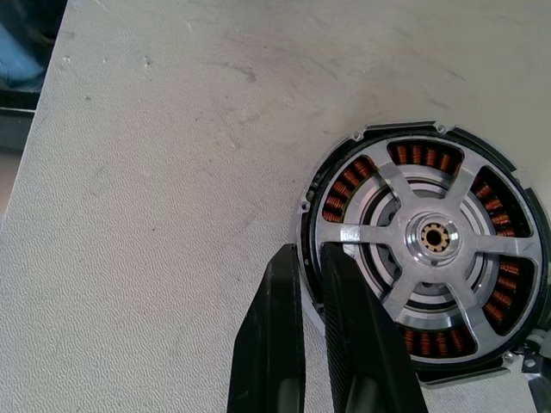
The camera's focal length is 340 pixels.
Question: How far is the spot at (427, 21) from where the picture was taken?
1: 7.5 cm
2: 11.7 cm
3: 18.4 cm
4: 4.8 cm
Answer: 3

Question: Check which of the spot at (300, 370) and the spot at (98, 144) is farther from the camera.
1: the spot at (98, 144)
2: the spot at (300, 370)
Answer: 1

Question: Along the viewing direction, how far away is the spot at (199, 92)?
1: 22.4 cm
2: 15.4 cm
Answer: 2

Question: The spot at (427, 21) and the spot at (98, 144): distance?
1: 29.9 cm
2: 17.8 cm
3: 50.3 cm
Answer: 2

